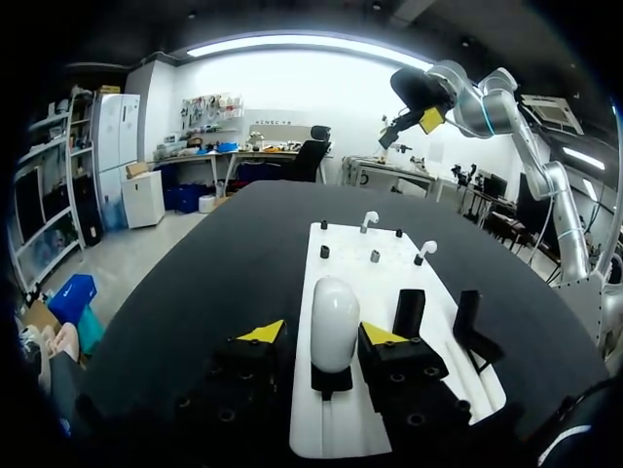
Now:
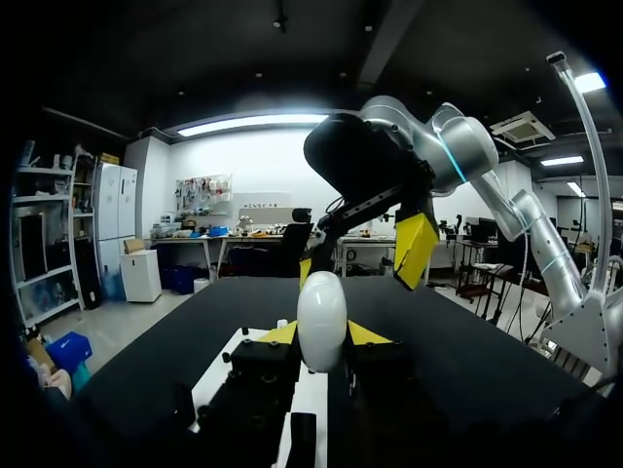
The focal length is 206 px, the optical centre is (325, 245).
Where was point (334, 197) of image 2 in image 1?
[351, 120]
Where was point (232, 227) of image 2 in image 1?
[241, 143]
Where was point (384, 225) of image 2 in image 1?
[400, 156]
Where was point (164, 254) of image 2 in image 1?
[167, 175]
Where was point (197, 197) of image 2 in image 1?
[204, 115]
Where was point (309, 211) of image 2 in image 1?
[328, 129]
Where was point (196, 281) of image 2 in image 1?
[201, 198]
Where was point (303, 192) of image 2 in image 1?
[320, 111]
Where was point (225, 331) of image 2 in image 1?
[294, 226]
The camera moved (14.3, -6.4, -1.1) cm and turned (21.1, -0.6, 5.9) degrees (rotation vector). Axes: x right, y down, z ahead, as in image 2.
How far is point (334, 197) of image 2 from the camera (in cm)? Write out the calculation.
In image 1: (351, 120)
Lens distortion: too large to triangulate
Estimated depth ≈ 305.7 cm
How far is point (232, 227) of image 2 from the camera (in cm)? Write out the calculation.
In image 1: (241, 143)
Lens distortion: too large to triangulate
Estimated depth ≈ 297.1 cm
